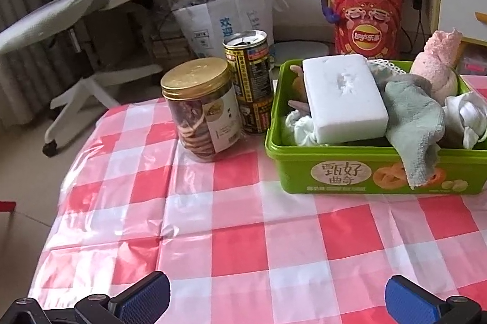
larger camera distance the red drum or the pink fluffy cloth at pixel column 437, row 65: the red drum
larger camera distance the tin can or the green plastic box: the tin can
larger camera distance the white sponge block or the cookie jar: the cookie jar
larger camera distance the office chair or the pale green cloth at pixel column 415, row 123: the office chair
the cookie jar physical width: 79 mm
